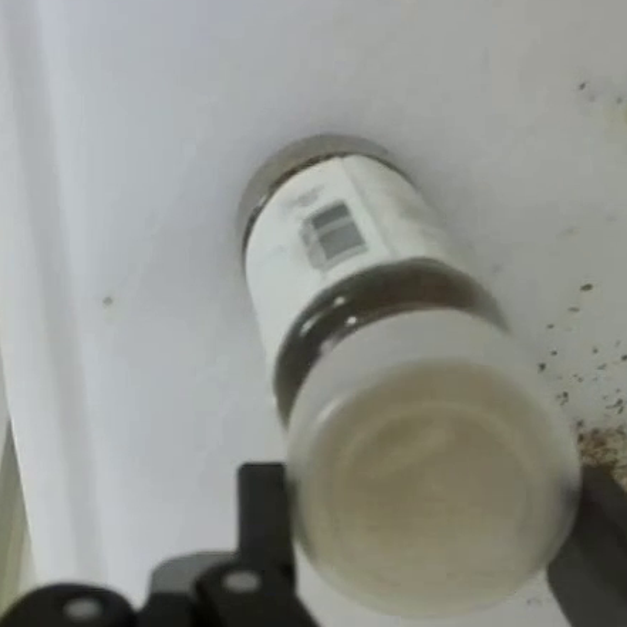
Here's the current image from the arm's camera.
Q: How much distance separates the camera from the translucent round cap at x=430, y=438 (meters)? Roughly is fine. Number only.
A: 0.16
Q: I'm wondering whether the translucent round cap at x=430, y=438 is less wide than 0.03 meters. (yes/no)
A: No
